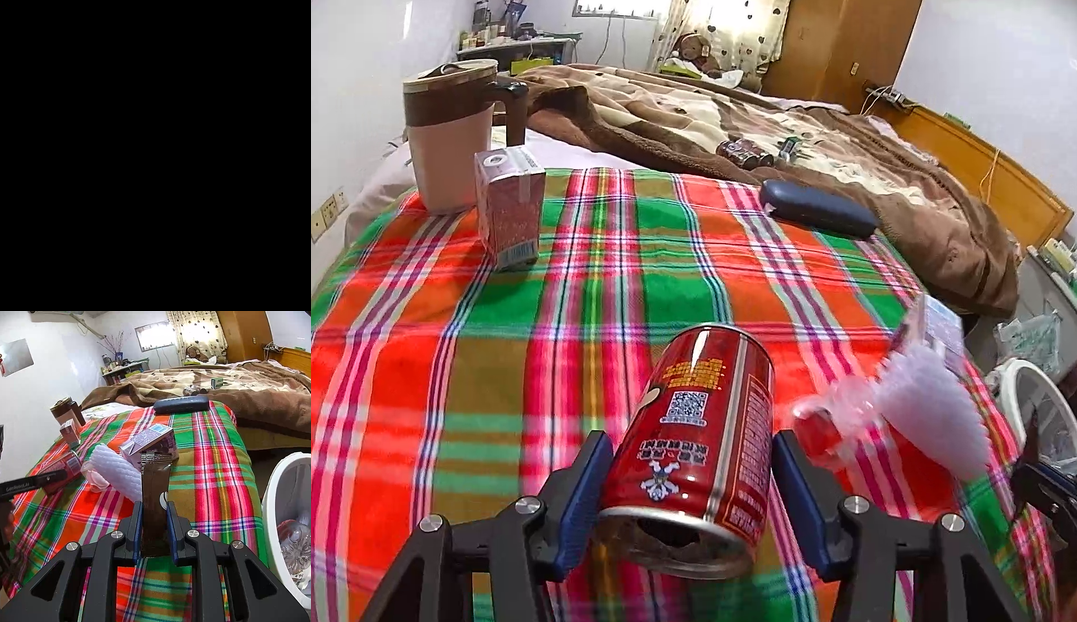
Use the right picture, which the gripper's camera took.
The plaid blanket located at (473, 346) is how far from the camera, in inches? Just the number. 6.2
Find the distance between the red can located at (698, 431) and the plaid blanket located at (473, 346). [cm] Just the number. 13.7
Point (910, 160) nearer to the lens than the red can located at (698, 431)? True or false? false
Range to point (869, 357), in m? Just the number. 0.220
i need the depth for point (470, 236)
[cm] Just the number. 23.1
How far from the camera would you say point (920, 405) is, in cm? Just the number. 13.4
